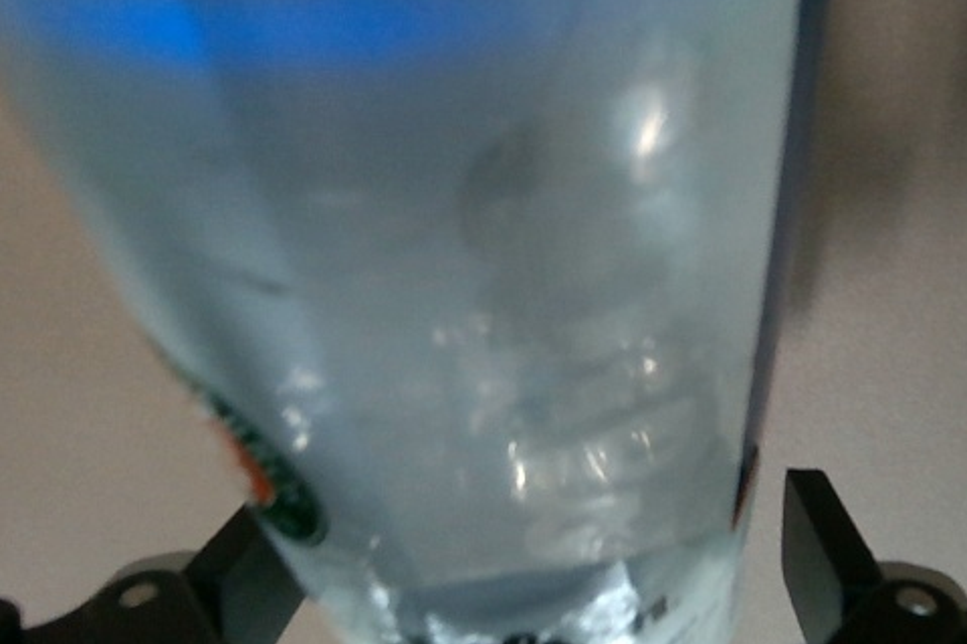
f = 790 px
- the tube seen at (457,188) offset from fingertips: Left by 10 mm, up by 71 mm and back by 51 mm.
